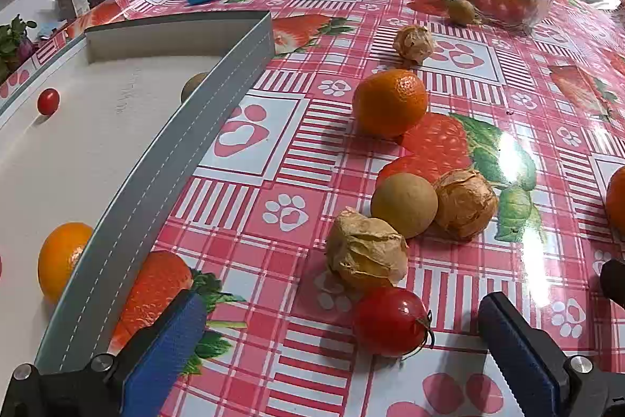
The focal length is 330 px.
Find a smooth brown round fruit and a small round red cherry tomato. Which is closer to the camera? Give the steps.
Smooth brown round fruit: pixel (405, 199), depth ~ 11.7 cm
Small round red cherry tomato: pixel (390, 319), depth ~ 9.3 cm
Comparison: 9.3 < 11.7
Closer to the camera: small round red cherry tomato
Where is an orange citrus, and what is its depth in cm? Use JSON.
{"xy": [62, 250], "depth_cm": 8.7}
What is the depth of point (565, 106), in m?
0.196
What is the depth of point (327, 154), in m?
0.159
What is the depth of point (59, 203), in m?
0.134
